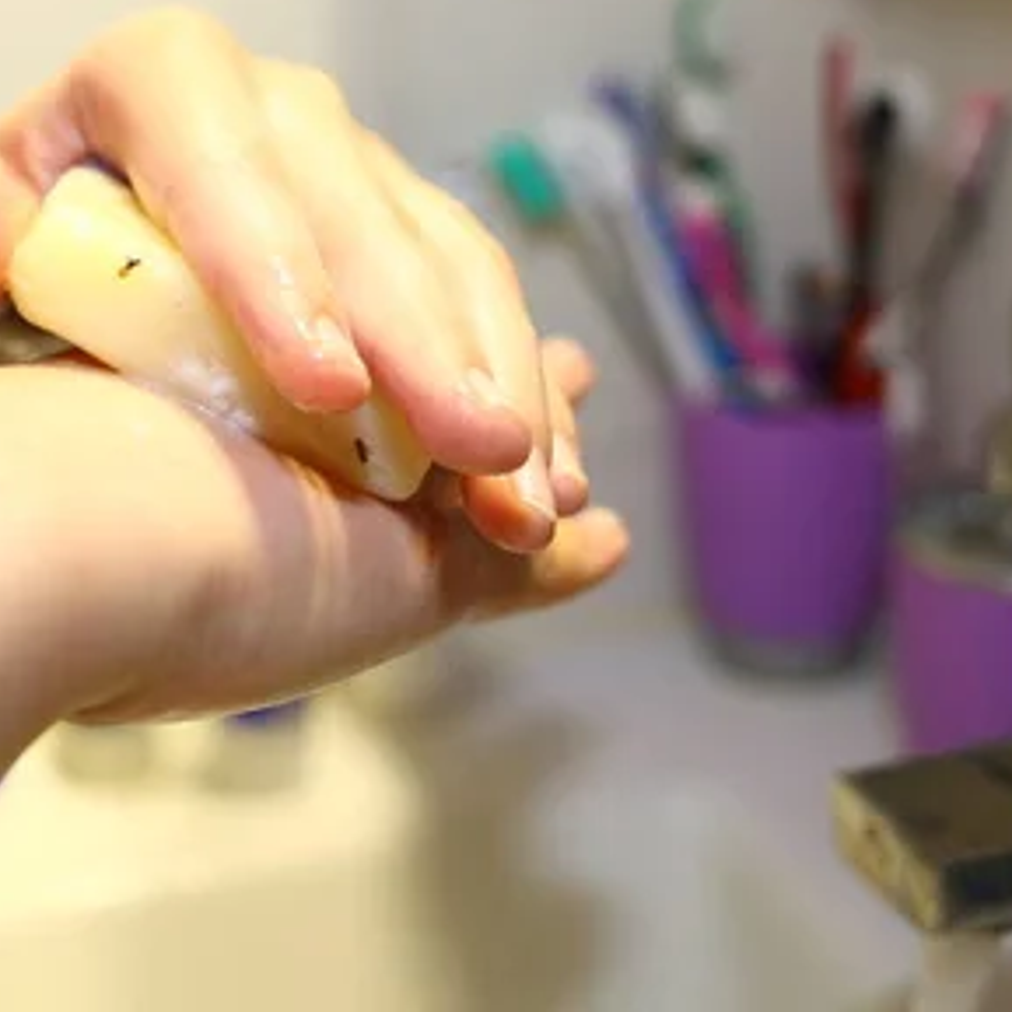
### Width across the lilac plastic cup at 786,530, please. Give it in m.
0.08 metres.

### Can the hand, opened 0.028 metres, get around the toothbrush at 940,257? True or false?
True.

